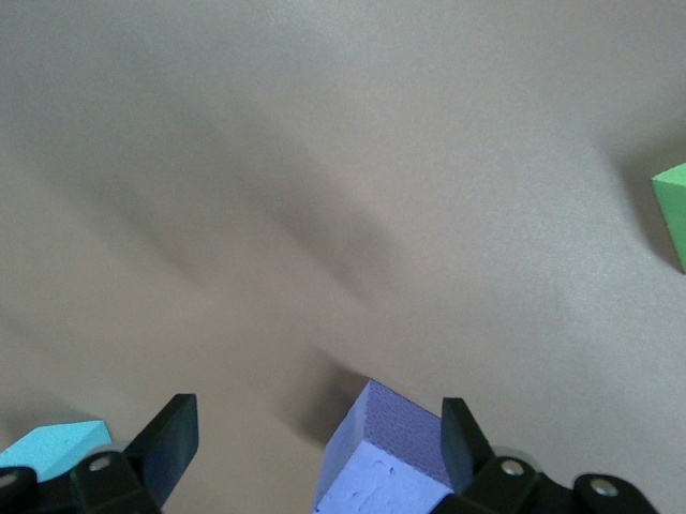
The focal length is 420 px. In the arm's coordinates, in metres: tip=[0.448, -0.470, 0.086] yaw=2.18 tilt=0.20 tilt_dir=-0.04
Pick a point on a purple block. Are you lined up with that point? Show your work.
Purple block: pixel (382, 466)
Spot straight below the gripper: (348, 324)
Gap right in the image ≈ 0.023 m
Gap up in the image ≈ -0.053 m
Image right, in the arm's axes = (cos(yaw), sin(yaw)) = (cos(2.18), sin(2.18)) = (-0.572, 0.820)
Image up, in the arm's axes = (-sin(yaw), cos(yaw)) = (-0.820, -0.572)
Move = gap right × image right + gap up × image up = 0.023 × (-0.572, 0.820) + (-0.053) × (-0.820, -0.572) = (0.030, 0.049) m
New position = tip + move = (0.448, -0.470) + (0.030, 0.049) = (0.478, -0.421) m
Length of the move = √(0.030² + 0.049²) = 0.057 m
Lined up (within 0.02 m)? 0.057 ≥ 0.02, so no
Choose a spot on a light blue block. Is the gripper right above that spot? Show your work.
Light blue block: pixel (50, 450)
Spot straight below the gripper: (348, 324)
Gap right in the image ≈ -0.199 m
Gap up in the image ≈ -0.087 m
Image right, in the arm's axes = (cos(yaw), sin(yaw)) = (cos(2.18), sin(2.18)) = (-0.572, 0.820)
Image up, in the arm's axes = (-sin(yaw), cos(yaw)) = (-0.820, -0.572)
Move = gap right × image right + gap up × image up = -0.199 × (-0.572, 0.820) + (-0.087) × (-0.820, -0.572) = (0.185, -0.113) m
New position = tip + move = (0.448, -0.470) + (0.185, -0.113) = (0.633, -0.583) m
Length of the move = √(0.185² + (-0.113)²) = 0.217 m
Lined up (within 0.02 m)? 0.217 ≥ 0.02, so no
